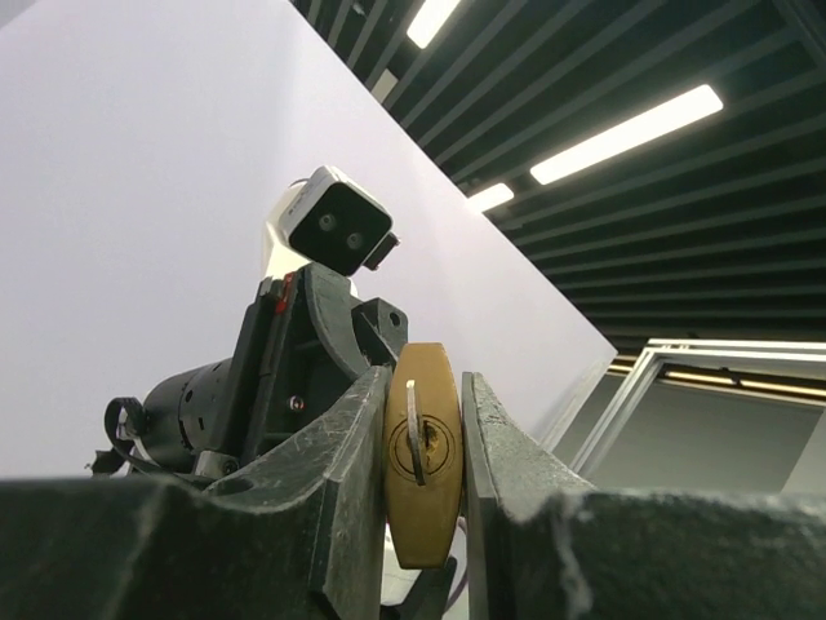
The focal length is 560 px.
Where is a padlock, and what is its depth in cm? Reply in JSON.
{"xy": [423, 505], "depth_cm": 4.0}
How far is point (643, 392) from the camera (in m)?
0.969
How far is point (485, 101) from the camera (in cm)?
289.6
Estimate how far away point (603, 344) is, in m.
1.105
